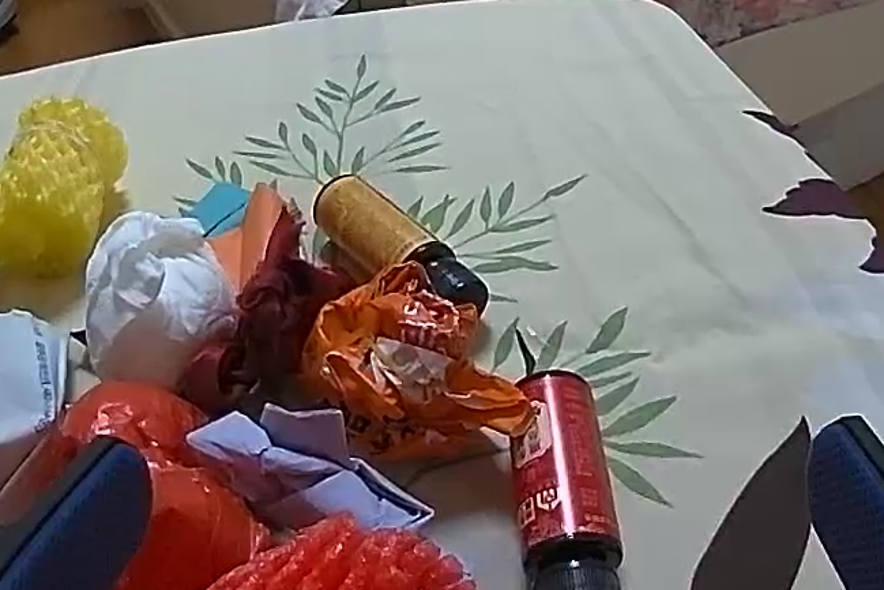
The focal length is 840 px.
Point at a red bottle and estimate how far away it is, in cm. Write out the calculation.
Location: (561, 511)
Opposite edges: (515, 507), (613, 493)
Size in pixels = sqrt((613 - 515)^2 + (507 - 493)^2) = 99 px
Physical size: about 2.3 cm
Depth = focal length * physical size / size in pixels = 840 * 2.3 / 99 = 19.5 cm
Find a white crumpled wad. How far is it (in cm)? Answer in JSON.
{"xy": [153, 293], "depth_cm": 22.3}
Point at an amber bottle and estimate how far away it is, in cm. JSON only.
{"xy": [388, 235], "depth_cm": 26.7}
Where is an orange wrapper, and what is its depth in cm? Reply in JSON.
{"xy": [409, 368], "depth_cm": 20.1}
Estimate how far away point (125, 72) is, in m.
0.428
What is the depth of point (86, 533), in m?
0.092
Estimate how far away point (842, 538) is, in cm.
9.8
